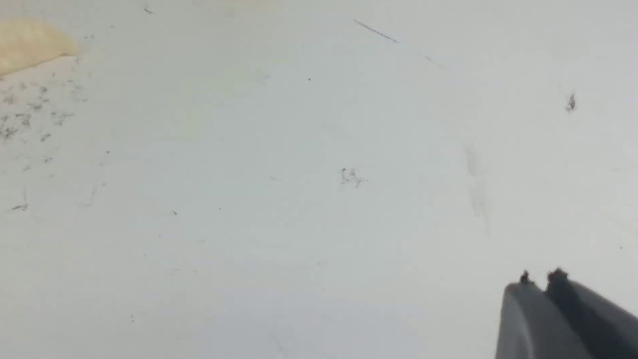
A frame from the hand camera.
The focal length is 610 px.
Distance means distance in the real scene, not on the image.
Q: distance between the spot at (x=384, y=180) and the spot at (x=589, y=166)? About 10.9 centimeters
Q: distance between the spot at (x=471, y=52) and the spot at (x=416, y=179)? About 13.2 centimeters
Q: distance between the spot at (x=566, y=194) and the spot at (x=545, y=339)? About 23.4 centimeters
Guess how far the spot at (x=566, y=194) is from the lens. About 31.3 centimeters
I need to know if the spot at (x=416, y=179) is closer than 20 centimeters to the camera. No
